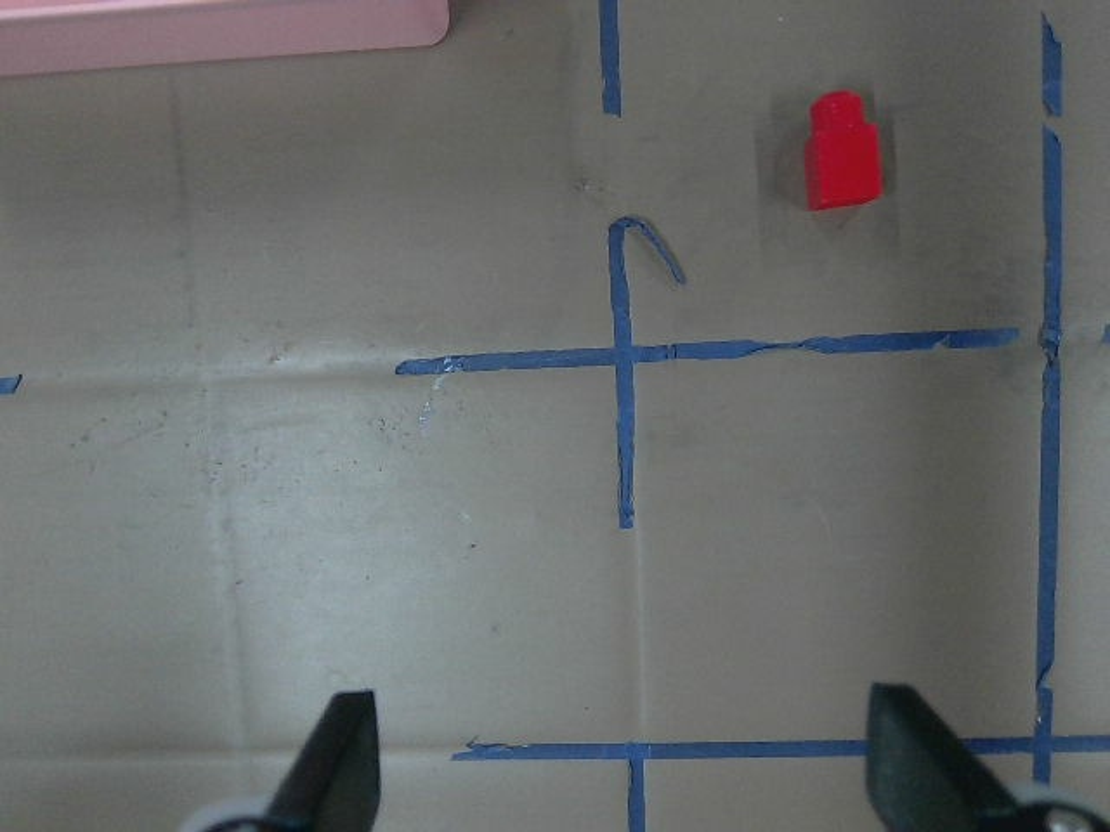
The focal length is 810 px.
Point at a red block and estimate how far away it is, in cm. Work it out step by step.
Pixel: (842, 148)
Opposite edges: (837, 92), (846, 205)
Size in the image = sqrt((846 - 837)^2 + (205 - 92)^2) = 113 px
Physical size: about 5.9 cm
Distance from the camera = focal length * physical size / size in the image = 810 * 5.9 / 113 = 42.3 cm
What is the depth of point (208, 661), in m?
0.508
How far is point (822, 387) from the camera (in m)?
0.462
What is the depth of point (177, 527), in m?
0.499
